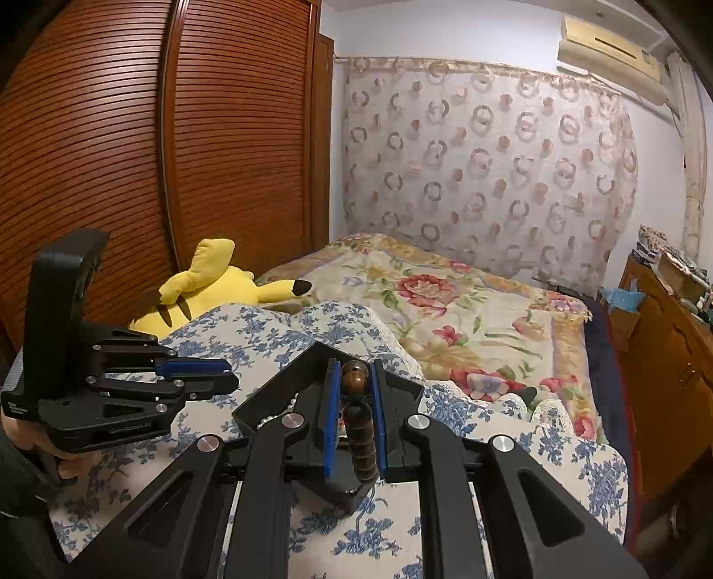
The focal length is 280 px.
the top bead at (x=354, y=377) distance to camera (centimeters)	11
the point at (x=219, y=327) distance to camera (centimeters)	40
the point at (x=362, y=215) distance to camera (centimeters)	223
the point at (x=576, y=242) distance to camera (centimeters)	142
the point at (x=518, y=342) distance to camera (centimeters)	81
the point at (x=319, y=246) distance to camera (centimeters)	160
